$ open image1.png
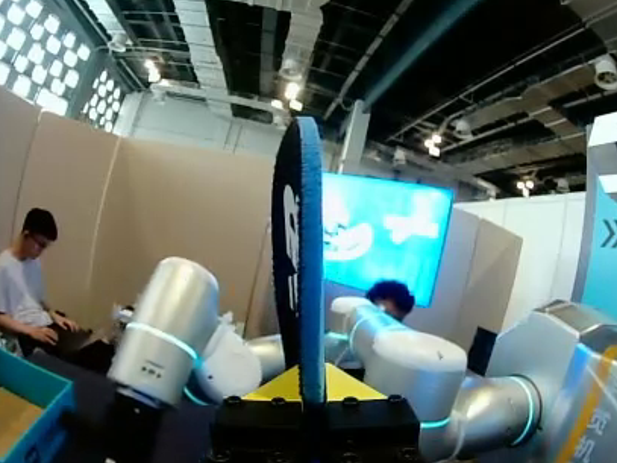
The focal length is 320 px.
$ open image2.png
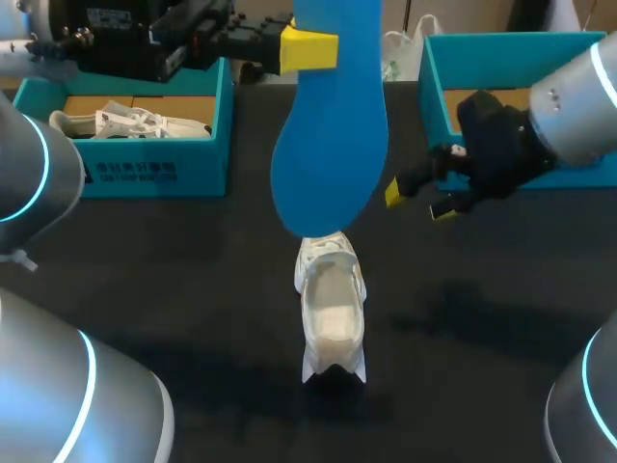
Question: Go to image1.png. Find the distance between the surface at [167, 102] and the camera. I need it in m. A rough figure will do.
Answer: 7.5 meters

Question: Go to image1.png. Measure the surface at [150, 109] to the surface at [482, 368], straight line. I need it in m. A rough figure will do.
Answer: 8.9 meters

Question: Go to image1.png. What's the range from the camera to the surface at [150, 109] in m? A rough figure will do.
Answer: 7.4 meters

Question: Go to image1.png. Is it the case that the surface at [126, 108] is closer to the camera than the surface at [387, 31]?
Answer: no

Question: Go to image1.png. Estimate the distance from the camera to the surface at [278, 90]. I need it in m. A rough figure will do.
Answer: 6.8 meters

